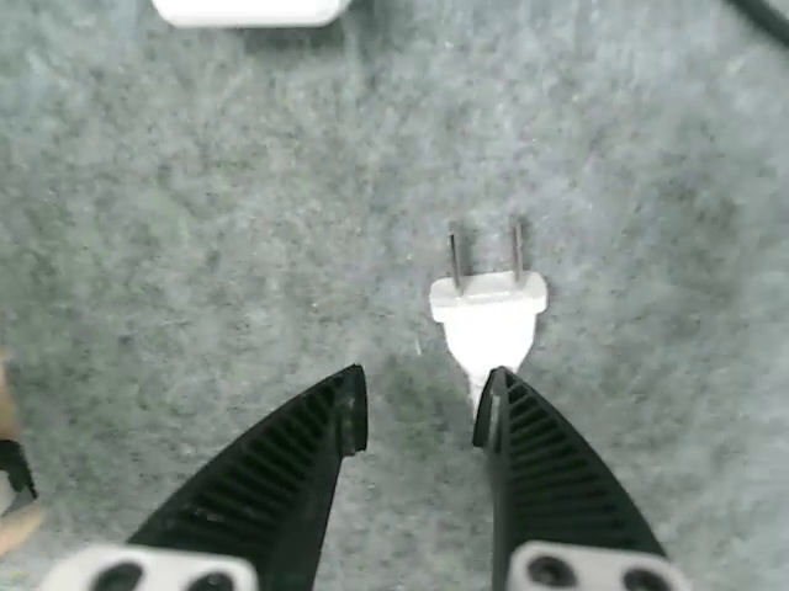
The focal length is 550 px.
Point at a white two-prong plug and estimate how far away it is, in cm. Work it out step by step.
Pixel: (486, 310)
Edges: (444, 328), (546, 288)
Size in the image = sqrt((546 - 444)^2 + (328 - 288)^2) = 110 px
Actual size: about 2.5 cm
Distance from the camera = focal length * actual size / size in the image = 550 * 2.5 / 110 = 12.5 cm
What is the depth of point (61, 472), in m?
0.154
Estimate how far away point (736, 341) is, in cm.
13.0
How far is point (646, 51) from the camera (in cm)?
10.3
